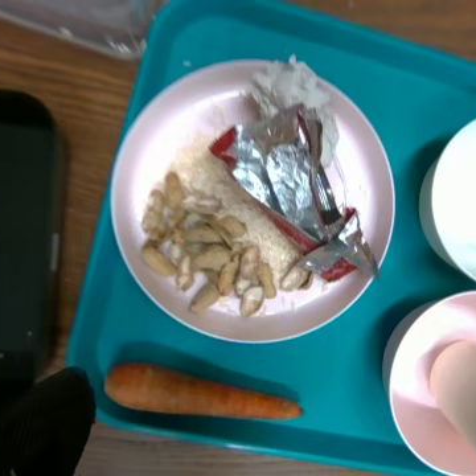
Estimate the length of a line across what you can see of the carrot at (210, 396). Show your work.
Actual size ≈ 12.7 cm
Opposite edges: (106, 382), (301, 409)
Size in the image = √((301 − 106)² + (409 − 382)²) = 197 px
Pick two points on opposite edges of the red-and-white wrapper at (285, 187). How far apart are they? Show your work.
Actual size ≈ 10.5 cm
Opposite edges: (259, 122), (322, 276)
Size in the image = √((322 − 259)² + (276 − 122)²) = 166 px
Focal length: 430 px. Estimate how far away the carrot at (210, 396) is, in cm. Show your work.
Depth = focal length × actual size / size in the image = 430 × 12.7 / 197 = 27.7 cm
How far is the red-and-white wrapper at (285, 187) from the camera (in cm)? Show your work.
Depth = focal length × actual size / size in the image = 430 × 10.5 / 166 = 27.2 cm
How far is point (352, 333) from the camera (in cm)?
31.1
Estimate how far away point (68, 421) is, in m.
0.086
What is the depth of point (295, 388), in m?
0.304
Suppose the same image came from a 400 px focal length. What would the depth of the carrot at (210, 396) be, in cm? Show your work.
Depth = focal length × actual size / size in the image = 400 × 12.7 / 197 = 25.8 cm
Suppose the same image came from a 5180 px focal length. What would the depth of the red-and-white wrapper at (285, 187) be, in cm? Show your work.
Depth = focal length × actual size / size in the image = 5180 × 10.5 / 166 = 327.7 cm
